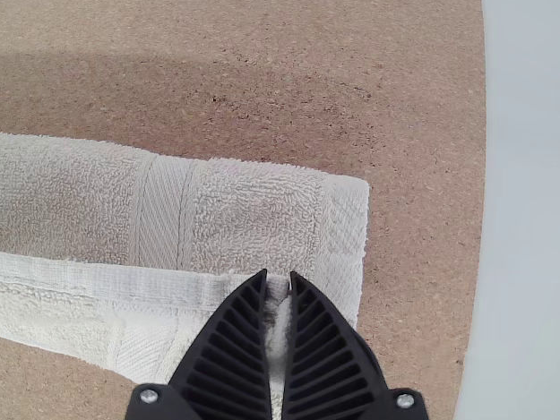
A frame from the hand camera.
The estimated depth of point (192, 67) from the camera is 22.0 centimetres.
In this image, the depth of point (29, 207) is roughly 19.6 centimetres.
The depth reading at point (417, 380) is 20.0 centimetres.
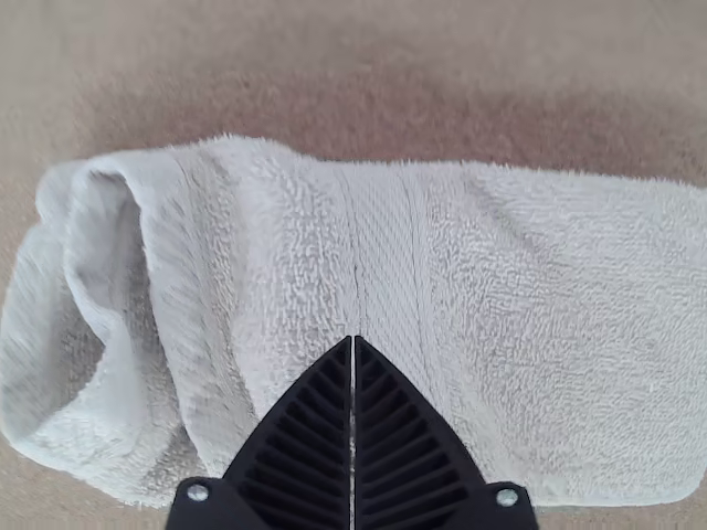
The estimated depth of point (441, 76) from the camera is 19.0 centimetres.
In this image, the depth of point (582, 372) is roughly 17.2 centimetres.
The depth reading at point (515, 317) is 17.3 centimetres.
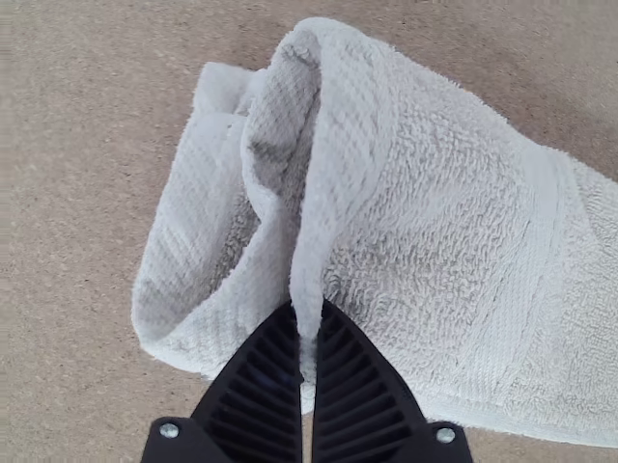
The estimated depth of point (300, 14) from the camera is 17.8 centimetres.
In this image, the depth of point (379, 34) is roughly 18.3 centimetres.
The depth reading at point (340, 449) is 10.1 centimetres.
